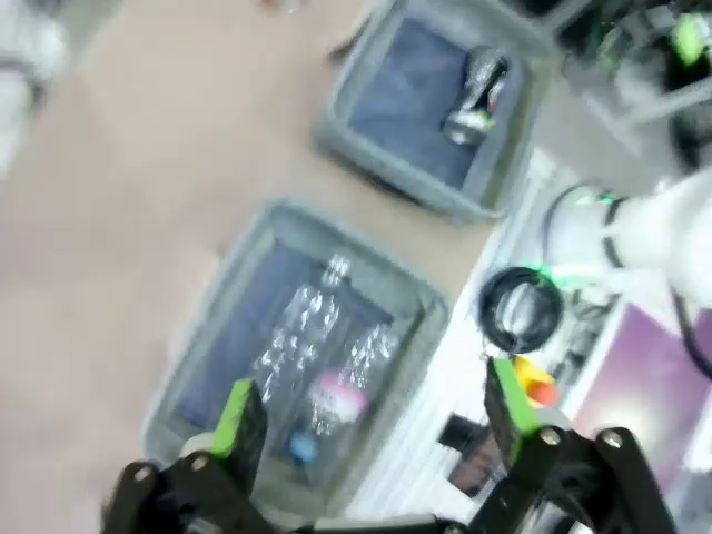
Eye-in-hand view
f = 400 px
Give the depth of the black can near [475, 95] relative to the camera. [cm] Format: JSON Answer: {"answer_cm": 44.6}
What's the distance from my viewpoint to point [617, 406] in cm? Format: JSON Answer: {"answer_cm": 64.6}
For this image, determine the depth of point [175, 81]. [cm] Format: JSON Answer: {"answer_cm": 41.3}
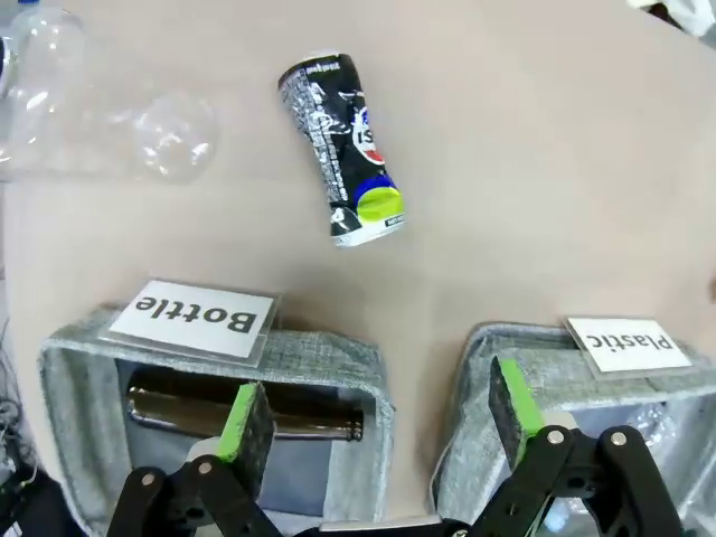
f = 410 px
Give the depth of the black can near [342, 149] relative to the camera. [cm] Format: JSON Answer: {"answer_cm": 25.2}
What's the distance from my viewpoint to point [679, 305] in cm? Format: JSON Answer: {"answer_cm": 33.1}
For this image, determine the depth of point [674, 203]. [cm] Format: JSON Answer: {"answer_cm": 31.1}
